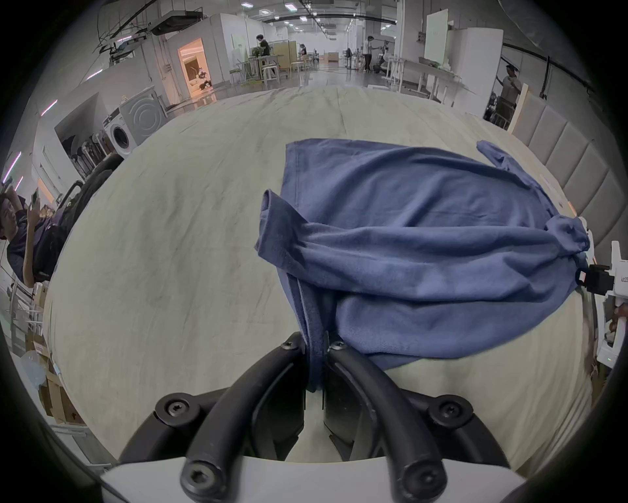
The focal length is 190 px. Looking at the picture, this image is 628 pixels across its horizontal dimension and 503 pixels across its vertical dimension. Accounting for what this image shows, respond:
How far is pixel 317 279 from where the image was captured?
12.6cm

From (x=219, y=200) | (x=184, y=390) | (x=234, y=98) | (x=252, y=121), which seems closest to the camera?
(x=184, y=390)

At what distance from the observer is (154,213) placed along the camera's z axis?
0.692 feet

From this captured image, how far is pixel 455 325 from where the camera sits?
112 mm

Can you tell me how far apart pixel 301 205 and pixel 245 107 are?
52.3 centimetres

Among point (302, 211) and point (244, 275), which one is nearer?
point (244, 275)

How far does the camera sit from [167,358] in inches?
4.49

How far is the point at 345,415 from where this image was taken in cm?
6.2

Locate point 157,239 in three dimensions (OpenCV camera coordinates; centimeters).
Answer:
(-20.0, -1.7, 18.3)

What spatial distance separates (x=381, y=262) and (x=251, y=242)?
0.385 ft

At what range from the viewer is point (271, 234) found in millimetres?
122

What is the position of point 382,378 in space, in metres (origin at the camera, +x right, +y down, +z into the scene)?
(0.027, 0.050, 0.061)

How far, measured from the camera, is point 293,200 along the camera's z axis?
18.8cm

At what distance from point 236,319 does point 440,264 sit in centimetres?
17.5

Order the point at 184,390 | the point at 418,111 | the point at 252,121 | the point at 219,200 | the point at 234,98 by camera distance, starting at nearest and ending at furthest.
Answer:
1. the point at 184,390
2. the point at 219,200
3. the point at 252,121
4. the point at 418,111
5. the point at 234,98

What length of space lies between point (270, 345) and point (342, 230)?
105mm

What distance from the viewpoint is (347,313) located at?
0.410ft

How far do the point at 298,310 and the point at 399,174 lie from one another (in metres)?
0.202

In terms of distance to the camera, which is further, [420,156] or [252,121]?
[252,121]

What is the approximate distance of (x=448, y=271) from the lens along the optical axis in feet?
0.424

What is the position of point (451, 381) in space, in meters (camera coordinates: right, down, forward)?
(0.110, 0.104, 0.098)

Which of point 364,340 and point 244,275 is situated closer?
point 364,340

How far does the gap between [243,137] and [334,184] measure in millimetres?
247
